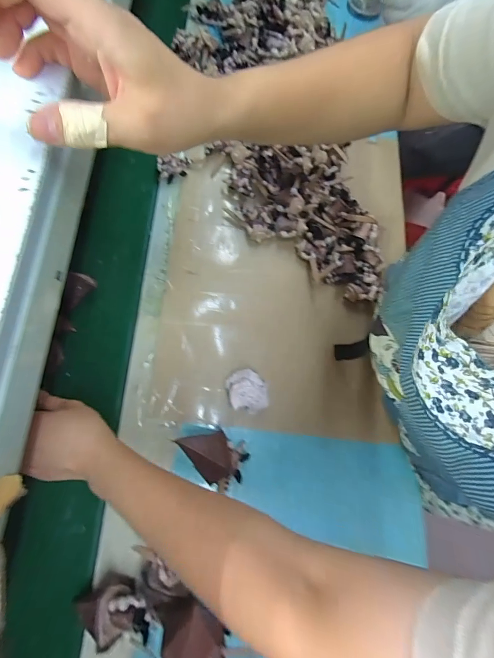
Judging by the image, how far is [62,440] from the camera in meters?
0.344

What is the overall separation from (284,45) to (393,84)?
0.337m

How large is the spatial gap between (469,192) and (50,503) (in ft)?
1.873

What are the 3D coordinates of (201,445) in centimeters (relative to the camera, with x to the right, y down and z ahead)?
(-6.2, 14.3, 46.0)

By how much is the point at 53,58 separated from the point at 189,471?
0.488m

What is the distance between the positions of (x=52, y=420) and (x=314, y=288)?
1.356 ft

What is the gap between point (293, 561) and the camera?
290mm

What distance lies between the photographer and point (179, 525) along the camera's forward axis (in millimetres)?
316

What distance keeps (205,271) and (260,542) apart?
369mm

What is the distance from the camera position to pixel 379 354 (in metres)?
0.402

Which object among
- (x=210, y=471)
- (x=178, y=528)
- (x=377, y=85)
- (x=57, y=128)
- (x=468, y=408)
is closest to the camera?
(x=57, y=128)

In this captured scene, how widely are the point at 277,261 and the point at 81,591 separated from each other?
52.7cm

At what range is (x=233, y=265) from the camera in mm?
562

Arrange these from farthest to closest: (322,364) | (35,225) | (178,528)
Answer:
(322,364) > (178,528) > (35,225)

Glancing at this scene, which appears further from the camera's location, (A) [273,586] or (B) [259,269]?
(B) [259,269]

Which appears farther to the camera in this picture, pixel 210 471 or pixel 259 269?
pixel 259 269

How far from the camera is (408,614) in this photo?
9.55 inches

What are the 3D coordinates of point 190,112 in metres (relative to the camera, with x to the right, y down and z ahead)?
(-0.032, -0.120, 0.171)

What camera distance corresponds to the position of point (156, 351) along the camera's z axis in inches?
20.45

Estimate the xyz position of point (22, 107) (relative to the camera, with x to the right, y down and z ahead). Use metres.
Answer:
(-0.137, -0.134, 0.176)

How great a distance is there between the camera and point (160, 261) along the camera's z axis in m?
0.542

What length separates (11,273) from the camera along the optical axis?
16.4cm
